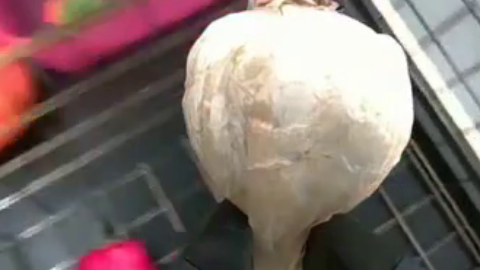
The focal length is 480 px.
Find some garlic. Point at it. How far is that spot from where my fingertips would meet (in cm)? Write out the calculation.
Where the fingertips would meet: pixel (285, 222), depth ≈ 10.9 cm
Garlic: pixel (298, 110), depth ≈ 7.4 cm
Forward = object depth − fingertip depth = 7.4 − 10.9 = -3.5 cm
Right of the fingertips ≈ -0.1 cm
Down from the fingertips ≈ -2.3 cm
Total distance = √(forward² + right² + down²) = √((-3.5)² + (-0.1)² + (-2.3)²) = 4.2 cm
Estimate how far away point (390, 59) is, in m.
0.084
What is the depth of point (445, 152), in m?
0.277
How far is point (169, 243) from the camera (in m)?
0.265
